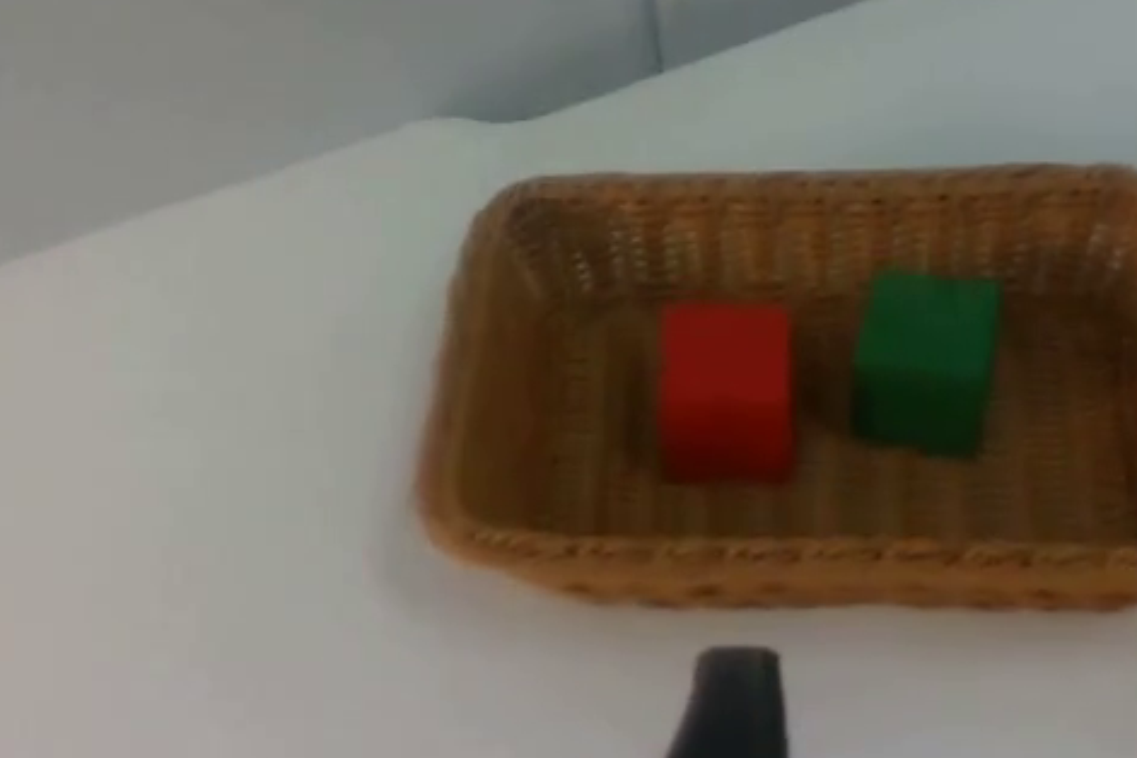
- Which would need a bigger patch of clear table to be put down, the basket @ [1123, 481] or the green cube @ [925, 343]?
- The basket
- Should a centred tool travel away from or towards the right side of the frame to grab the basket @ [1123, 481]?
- Towards
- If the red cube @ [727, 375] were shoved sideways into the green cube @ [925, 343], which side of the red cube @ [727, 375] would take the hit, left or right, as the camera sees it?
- Right
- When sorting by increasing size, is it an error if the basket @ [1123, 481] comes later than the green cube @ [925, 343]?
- No
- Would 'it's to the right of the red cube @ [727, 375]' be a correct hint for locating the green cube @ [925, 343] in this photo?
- Yes
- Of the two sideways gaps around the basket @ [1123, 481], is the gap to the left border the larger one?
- Yes
